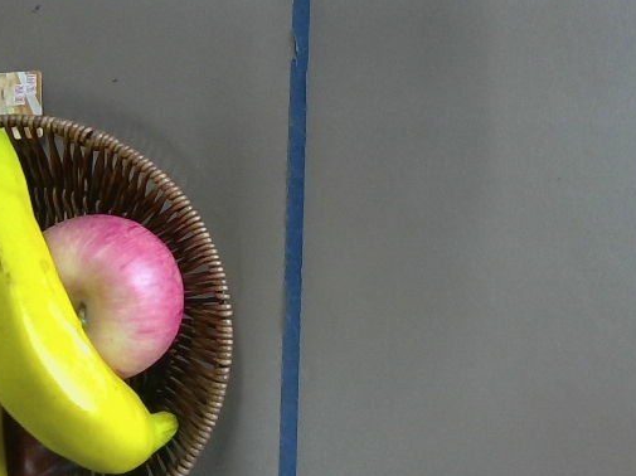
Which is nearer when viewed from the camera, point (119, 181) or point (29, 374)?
point (29, 374)

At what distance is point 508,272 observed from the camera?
13.42 inches

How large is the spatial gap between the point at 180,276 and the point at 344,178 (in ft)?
0.357

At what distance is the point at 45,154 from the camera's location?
1.027 feet

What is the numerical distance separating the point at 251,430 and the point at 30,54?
0.258 metres

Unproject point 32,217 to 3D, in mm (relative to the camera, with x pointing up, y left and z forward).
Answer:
(9, 122, 242)

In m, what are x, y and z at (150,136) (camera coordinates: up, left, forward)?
(0.060, 0.099, 0.338)

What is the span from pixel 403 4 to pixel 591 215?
0.532ft

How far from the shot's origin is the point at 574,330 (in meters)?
0.342

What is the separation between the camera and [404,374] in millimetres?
342

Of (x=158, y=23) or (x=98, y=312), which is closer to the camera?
(x=98, y=312)

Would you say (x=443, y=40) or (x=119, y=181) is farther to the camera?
(x=443, y=40)

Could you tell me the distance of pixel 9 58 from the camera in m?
0.336

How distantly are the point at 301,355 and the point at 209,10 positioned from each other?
0.210 m

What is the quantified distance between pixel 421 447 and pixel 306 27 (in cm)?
25.3

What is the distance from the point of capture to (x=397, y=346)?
342mm

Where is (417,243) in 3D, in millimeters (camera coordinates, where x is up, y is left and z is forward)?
(-3, -57, 340)

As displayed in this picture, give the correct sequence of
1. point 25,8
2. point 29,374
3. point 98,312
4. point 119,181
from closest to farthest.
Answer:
point 29,374 < point 98,312 < point 119,181 < point 25,8

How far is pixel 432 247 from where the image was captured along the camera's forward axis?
34.0cm

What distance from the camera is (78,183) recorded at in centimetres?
32.4

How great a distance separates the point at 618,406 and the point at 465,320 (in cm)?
9.9

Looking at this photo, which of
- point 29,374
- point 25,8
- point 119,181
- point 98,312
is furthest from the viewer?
point 25,8

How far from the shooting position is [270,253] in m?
0.340
